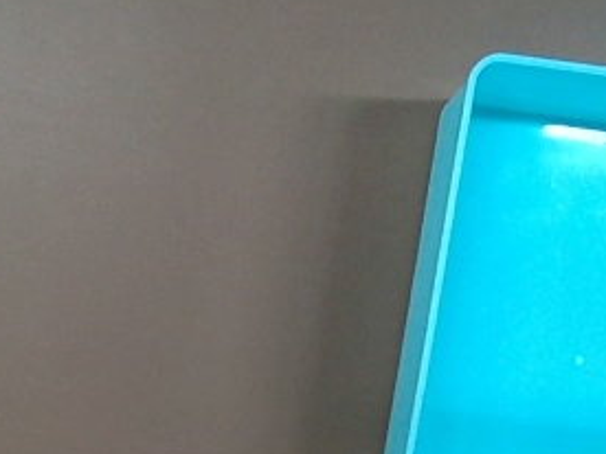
Question: Give me the range from the camera to the spot at 363,1. (Unit: centimeters) A rough figure will do. Digits only.
Answer: 54

Question: So how far away from us is the bin at 413,411 in this picture in centimeters? A rough figure will do. Digits only.
Answer: 45

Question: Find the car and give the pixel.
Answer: not visible

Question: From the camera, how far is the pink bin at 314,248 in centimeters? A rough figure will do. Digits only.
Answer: no pink bin visible

Question: distance camera the spot at 350,93
(Unit: centimeters) A rough figure will do. Digits only.
Answer: 54

